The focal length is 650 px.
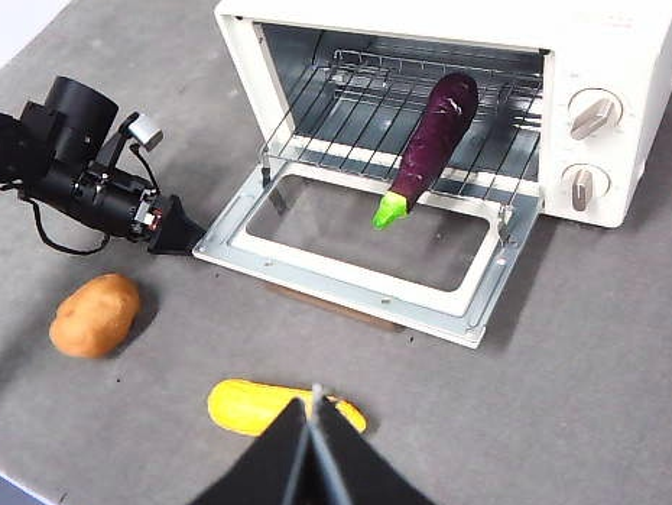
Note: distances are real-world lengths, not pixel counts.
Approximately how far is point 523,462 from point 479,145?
0.304 metres

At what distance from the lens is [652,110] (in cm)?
51.4

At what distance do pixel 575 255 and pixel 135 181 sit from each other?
40.7cm

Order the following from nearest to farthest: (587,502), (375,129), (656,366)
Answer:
(587,502)
(656,366)
(375,129)

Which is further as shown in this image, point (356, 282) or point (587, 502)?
point (356, 282)

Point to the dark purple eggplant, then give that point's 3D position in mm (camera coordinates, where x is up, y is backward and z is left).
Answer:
(434,138), at (95, -556, -82)

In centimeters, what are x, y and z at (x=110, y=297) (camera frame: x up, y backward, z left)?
(-4.2, -60.8, 21.3)

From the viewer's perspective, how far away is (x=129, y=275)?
685 mm

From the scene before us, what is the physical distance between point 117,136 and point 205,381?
0.243 metres

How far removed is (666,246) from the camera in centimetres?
57.8

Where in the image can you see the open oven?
(619, 16)

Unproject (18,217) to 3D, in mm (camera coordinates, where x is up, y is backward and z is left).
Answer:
(42, -777, 382)

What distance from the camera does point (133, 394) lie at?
23.40 inches

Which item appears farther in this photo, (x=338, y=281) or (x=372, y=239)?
(x=372, y=239)

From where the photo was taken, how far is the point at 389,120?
713mm

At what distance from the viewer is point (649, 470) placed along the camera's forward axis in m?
0.470

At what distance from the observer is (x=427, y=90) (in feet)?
2.374

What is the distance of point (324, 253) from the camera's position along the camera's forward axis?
65.3 cm

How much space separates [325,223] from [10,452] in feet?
1.216
